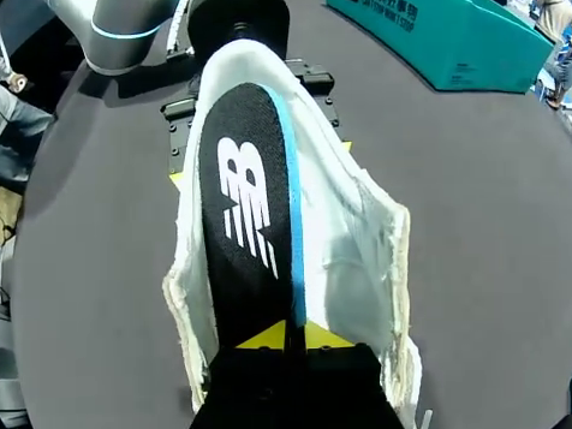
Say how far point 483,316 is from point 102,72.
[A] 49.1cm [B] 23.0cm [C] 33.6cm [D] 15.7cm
A
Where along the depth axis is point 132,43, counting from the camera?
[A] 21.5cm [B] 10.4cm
A
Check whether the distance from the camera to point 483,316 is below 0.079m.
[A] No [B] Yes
A
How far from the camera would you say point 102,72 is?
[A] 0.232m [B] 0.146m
A
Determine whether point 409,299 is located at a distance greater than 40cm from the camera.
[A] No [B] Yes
A
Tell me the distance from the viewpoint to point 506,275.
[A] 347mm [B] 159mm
B
